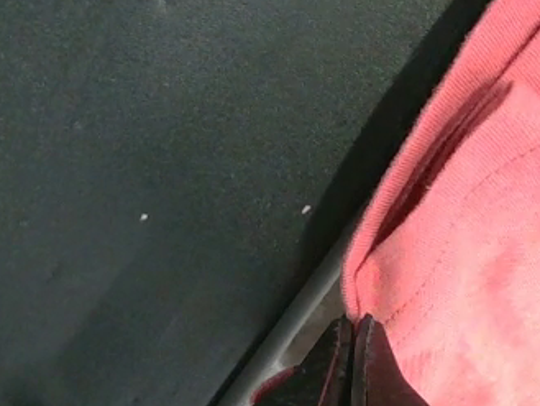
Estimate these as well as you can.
- farther from camera: pixel (194, 332) or pixel (491, 120)?
- Pixel (194, 332)
- Does the camera see pixel (485, 48) at a greater distance than pixel (297, 347)?
- No
- Depth check: is pixel (330, 10) in front of pixel (443, 393) from the camera's point of view?
- Yes
- distance from camera to pixel (478, 221)? No need to be exact.
- 6 in
- How far do you reckon pixel (297, 347) is from pixel (478, 221)? No need to be exact.
- 2 in
